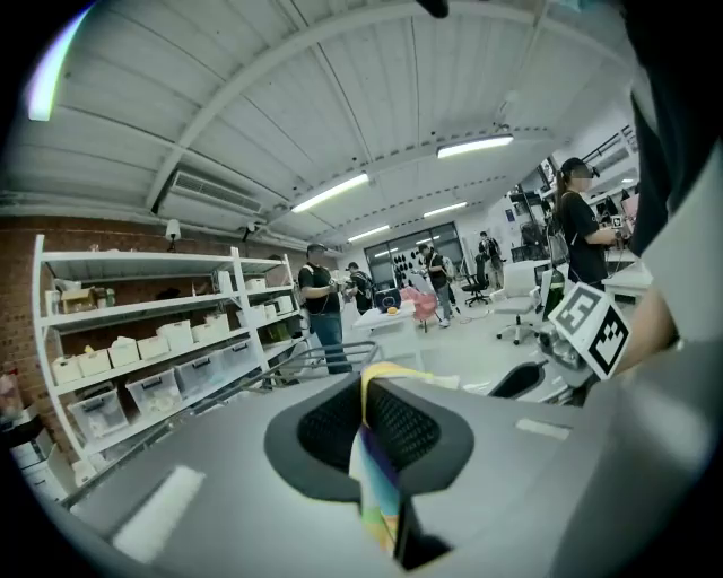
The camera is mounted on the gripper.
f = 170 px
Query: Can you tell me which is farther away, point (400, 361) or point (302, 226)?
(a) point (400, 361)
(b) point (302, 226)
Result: b
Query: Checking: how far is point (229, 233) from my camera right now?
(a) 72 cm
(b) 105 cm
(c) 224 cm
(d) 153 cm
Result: c
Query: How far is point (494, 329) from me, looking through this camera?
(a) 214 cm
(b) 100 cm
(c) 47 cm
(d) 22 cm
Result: a
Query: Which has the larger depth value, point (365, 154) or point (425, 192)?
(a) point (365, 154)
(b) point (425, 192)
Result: b
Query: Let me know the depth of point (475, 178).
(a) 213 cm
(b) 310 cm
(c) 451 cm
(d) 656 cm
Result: b
